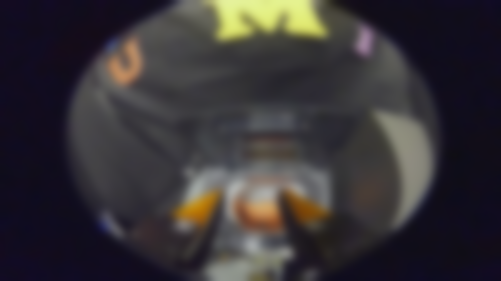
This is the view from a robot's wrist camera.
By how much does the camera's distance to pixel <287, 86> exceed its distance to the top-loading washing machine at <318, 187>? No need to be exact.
It's 0.15 m farther away.
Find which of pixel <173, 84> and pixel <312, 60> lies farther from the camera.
Pixel <173, 84> is farther.
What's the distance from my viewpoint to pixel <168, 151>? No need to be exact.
The depth is 0.81 m.
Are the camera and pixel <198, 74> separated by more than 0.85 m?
No.
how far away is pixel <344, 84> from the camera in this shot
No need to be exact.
0.39 m, roughly.
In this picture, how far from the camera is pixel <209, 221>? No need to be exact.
About 0.08 m.
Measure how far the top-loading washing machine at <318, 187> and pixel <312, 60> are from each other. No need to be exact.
0.48 m or so.
